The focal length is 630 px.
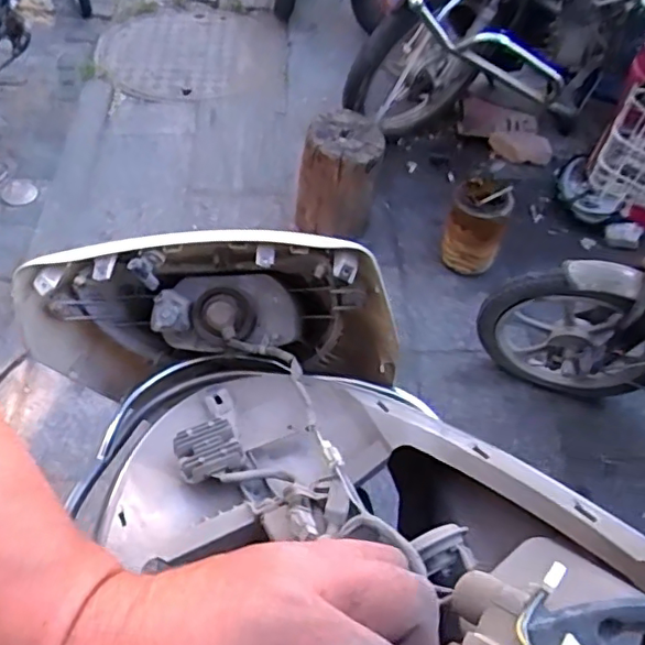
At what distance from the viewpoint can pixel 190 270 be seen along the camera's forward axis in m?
0.813

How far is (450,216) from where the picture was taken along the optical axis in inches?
65.82

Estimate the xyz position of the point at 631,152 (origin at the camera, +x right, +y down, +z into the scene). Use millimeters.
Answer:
(500, -275, 1026)

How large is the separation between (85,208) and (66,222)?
0.231ft

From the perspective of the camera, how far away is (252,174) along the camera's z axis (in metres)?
2.008

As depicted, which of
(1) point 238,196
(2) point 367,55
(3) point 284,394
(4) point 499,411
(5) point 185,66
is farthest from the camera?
(5) point 185,66

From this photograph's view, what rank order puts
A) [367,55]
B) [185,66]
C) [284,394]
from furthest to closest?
[185,66], [367,55], [284,394]

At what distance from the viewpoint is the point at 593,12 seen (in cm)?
183.7

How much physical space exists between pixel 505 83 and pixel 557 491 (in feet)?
5.933

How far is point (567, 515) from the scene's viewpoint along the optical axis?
527 millimetres

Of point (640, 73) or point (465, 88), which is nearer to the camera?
point (640, 73)

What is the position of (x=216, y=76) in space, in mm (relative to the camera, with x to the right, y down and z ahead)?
(-413, -956, 2461)

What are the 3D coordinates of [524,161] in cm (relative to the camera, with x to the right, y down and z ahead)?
(66.0, -52.7, 207.1)

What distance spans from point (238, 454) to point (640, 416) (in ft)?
3.870

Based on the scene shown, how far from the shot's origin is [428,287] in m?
1.756

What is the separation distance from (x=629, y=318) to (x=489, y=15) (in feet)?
3.522

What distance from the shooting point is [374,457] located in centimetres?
67.4

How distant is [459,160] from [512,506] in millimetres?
1733

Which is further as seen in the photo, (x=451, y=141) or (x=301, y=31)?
(x=301, y=31)

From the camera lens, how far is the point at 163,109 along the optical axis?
7.214ft

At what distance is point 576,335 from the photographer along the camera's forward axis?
136.3 centimetres

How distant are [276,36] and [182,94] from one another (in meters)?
0.525
